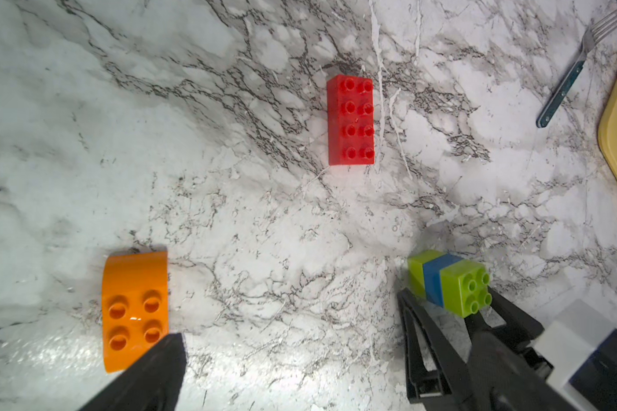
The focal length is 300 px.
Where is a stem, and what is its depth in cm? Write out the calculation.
Position in the image: (446, 286)
Opposite edges: (442, 306), (456, 256)
Span in pixels = √((456 - 442)² + (306 - 256)²) = 52 px
Actual span ≈ 4.0 cm
Depth = focal length · actual span / span in pixels = 300 · 4.0 / 52 = 23.1 cm
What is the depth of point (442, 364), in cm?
19.6
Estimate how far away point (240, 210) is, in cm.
20.4
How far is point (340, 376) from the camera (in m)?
0.242
